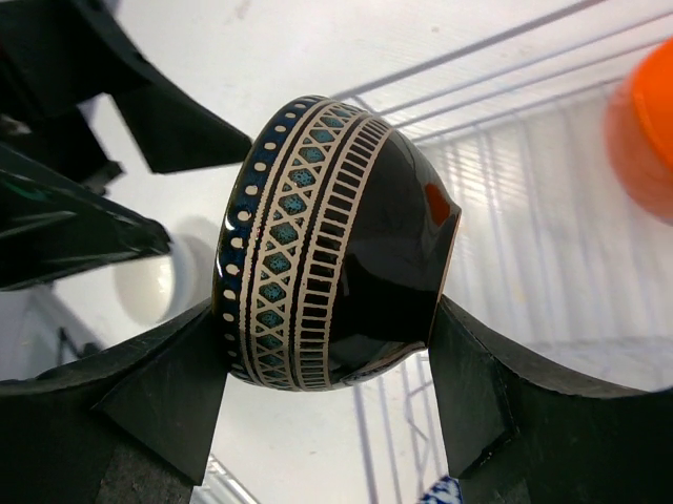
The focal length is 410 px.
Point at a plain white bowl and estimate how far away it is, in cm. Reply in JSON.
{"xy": [155, 286], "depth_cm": 53.6}
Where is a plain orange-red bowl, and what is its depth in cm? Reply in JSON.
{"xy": [638, 116], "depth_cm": 22.3}
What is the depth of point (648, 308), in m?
0.299
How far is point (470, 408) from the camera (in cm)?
9.7
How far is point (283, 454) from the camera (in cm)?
47.3
